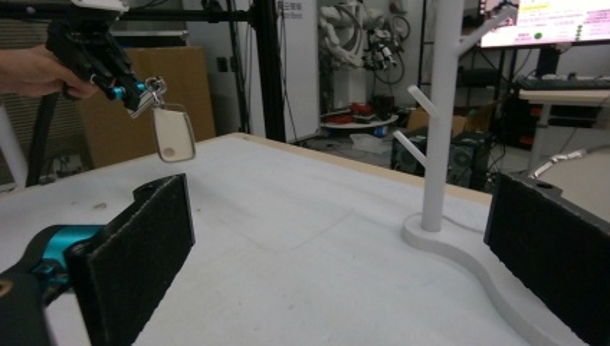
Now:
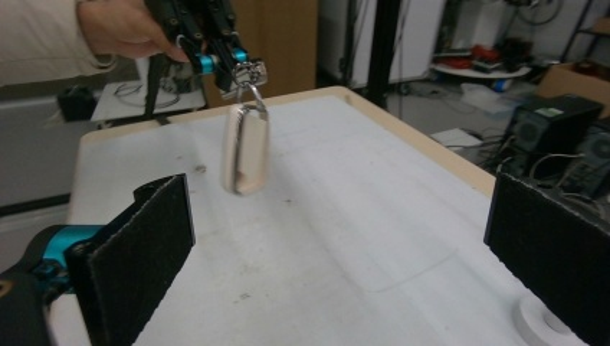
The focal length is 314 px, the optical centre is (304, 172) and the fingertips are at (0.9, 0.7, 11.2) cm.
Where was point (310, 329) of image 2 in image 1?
[233, 289]
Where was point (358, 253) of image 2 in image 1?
[270, 229]
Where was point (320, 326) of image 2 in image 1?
[242, 285]
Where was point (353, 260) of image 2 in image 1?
[266, 235]
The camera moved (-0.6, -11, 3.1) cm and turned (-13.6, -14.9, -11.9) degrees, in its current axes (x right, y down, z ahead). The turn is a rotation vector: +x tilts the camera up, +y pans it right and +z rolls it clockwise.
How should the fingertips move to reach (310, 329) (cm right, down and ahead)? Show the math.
Same point in image 1: (233, 289)
Lens distortion: small
Without the rotation = (233, 289) rotated by (13.6, 14.9, 11.9) degrees = (304, 200)
Disparity in y = 200 - 329 = -129 px
Pixels from centre = 200 - 172 = 28 px
Depth = (focal length * move down - pixels from centre * move ahead) / disparity = (314 * (-11) - 28 * 3.1) / (-129) = (-3454 - 86.8) / (-129) = -3540.8 / (-129) = 27.4 cm
Right of the camera = (x - centre x) * depth / focal length = (310 - 304) * 27.4 / 314 = 0.5 cm
Down from the camera = (y - centre y) * depth / focal length = (329 - 172) * 27.4 / 314 = 13.7 cm
From the fingertips = (right, down, depth) - fingertips = (0.5, 13.7, 27.4) - (0.9, 0.7, 11.2) = (-0.4, 13.0, 16.2) cm
Is that point where the fingertips would close? no
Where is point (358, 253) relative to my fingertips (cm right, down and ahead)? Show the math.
Same point in image 1: (270, 229)
Lens distortion: small
Without the rotation = (270, 229) rotated by (13.6, 14.9, 11.9) degrees = (349, 154)
Disparity in y = 154 - 253 = -99 px
Pixels from centre = 154 - 172 = -18 px
Depth = (focal length * move down - pixels from centre * move ahead) / disparity = (314 * (-11) - (-18) * 3.1) / (-99) = (-3454 - (-55.8)) / (-99) = -3398.2 / (-99) = 34.3 cm
Right of the camera = (x - centre x) * depth / focal length = (358 - 304) * 34.3 / 314 = 5.9 cm
Down from the camera = (y - centre y) * depth / focal length = (253 - 172) * 34.3 / 314 = 8.8 cm
From the fingertips = (right, down, depth) - fingertips = (5.9, 8.8, 34.3) - (0.9, 0.7, 11.2) = (5.0, 8.1, 23.1) cm
Is that point where the fingertips would close? no
